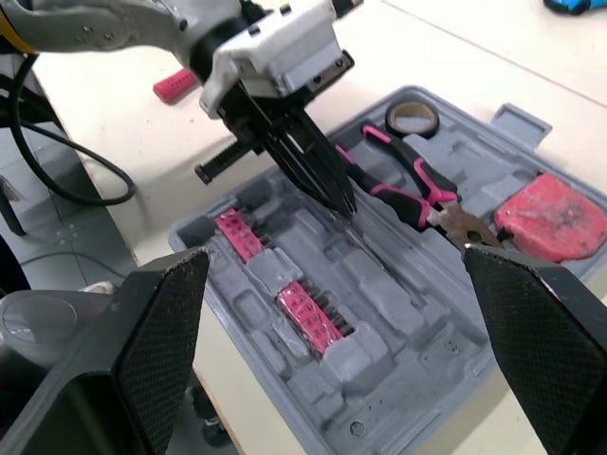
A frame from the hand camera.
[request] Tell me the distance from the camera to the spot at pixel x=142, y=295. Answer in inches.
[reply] 2.7 inches.
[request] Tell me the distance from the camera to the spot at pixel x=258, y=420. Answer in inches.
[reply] 8.1 inches.
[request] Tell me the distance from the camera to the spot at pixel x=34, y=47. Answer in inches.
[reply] 8.9 inches.
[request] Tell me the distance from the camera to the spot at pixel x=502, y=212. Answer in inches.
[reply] 9.6 inches.
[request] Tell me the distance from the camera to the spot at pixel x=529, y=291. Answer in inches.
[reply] 2.9 inches.
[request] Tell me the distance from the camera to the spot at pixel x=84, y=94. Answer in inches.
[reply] 16.0 inches.
